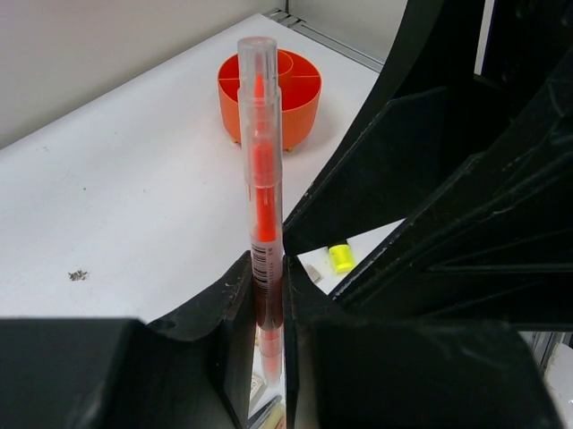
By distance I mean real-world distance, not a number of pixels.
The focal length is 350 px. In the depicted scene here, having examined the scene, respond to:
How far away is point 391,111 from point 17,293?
1.524 ft

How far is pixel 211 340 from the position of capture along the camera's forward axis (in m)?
0.057

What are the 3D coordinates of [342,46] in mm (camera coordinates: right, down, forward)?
(130, -377, 757)

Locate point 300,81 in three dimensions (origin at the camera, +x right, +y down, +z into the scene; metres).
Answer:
(0.026, -0.201, 0.508)

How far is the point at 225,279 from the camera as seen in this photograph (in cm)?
11.0

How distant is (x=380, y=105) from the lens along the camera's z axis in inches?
4.49

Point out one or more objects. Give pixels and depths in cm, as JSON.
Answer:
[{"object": "orange pen", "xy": [261, 179], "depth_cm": 8.4}]

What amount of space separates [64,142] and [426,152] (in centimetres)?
56.7

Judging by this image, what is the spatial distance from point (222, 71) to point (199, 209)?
0.664ft

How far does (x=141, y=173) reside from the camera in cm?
50.8

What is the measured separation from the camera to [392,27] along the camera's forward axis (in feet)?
2.355

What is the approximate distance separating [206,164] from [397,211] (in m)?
0.425

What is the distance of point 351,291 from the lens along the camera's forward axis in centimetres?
9.2

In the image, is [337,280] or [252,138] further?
[337,280]

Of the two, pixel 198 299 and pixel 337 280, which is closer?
pixel 198 299

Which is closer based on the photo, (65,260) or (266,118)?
(266,118)

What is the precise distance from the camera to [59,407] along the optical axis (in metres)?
0.029

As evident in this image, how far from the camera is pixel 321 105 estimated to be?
615 mm
